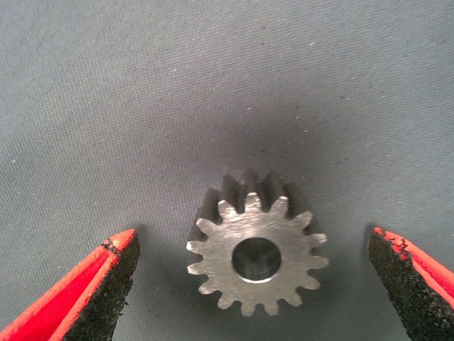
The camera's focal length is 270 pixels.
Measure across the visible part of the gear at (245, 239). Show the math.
Real size ~ 4.1 cm
Edges: (196, 220), (318, 268)
Size in pixels = sqrt((318 - 196)**2 + (268 - 220)**2) = 131 px
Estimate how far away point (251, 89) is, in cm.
9.3
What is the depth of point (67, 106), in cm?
9.5
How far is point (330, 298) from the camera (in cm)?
11.6
